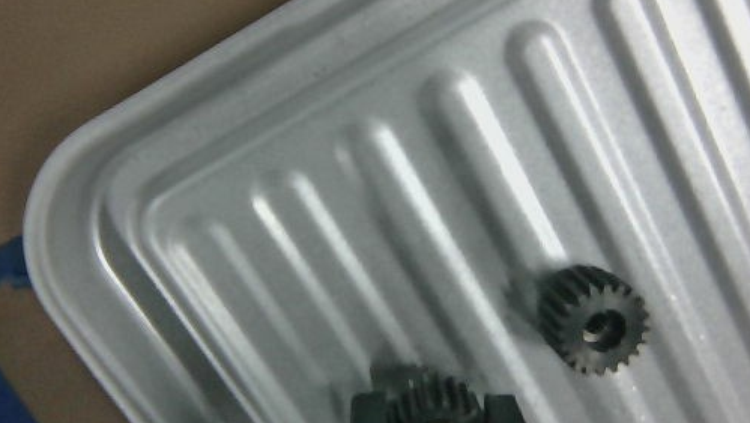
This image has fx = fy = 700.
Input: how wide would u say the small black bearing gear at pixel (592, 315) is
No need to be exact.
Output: 2 cm
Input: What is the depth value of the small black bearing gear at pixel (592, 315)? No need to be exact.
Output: 15 cm or so.
